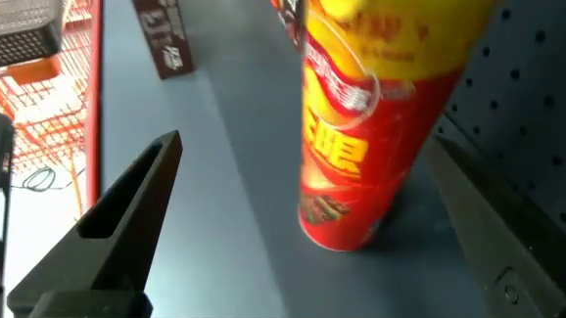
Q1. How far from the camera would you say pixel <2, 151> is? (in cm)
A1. 43.8 cm.

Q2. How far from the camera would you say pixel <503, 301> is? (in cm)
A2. 8.0 cm.

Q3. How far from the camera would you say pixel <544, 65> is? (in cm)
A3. 18.9 cm.

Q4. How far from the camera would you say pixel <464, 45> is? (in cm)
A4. 10.8 cm.

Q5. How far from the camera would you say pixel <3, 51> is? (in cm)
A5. 57.3 cm.

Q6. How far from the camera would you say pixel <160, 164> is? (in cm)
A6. 9.8 cm.

